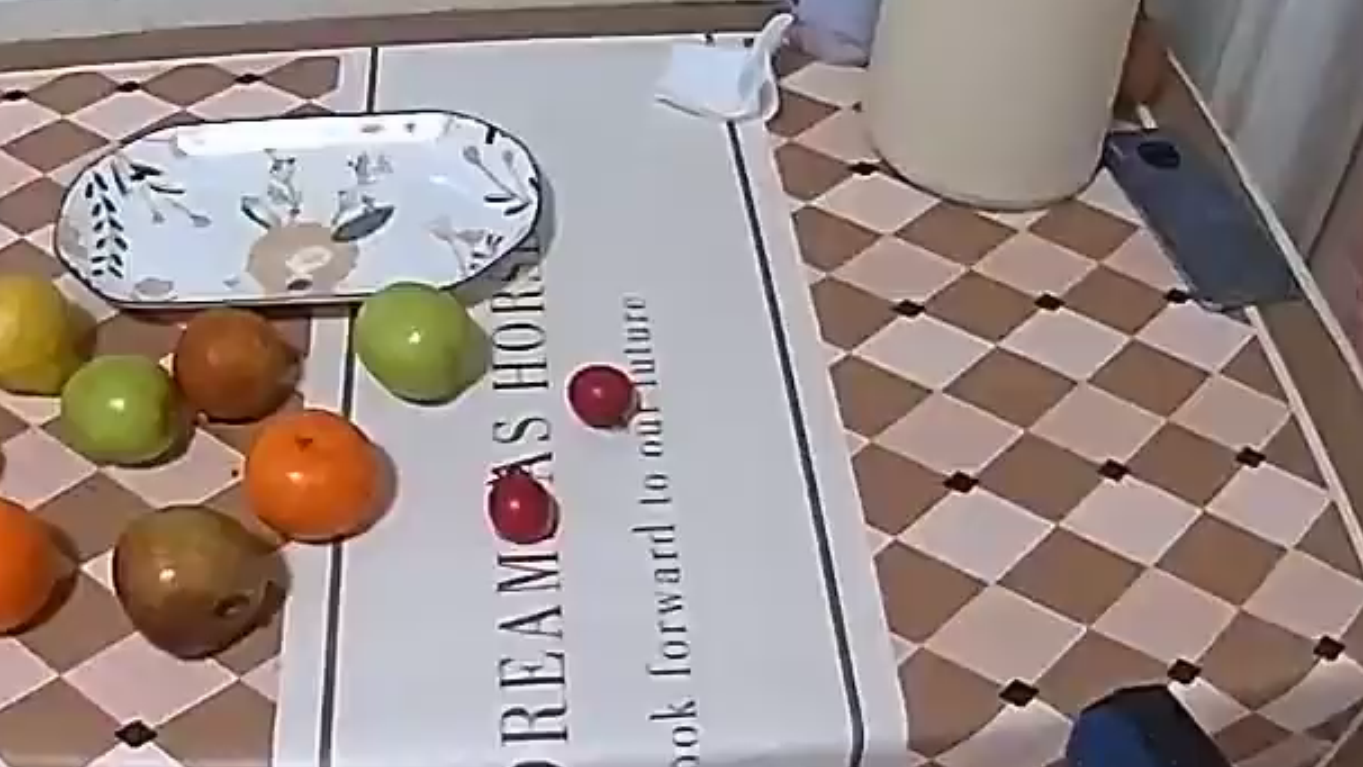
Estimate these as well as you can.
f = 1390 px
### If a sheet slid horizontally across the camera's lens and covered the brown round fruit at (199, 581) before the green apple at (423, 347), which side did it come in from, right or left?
Left.

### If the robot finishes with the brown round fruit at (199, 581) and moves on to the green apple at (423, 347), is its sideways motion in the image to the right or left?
Right.

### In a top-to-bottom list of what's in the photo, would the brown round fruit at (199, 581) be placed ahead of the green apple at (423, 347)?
No.

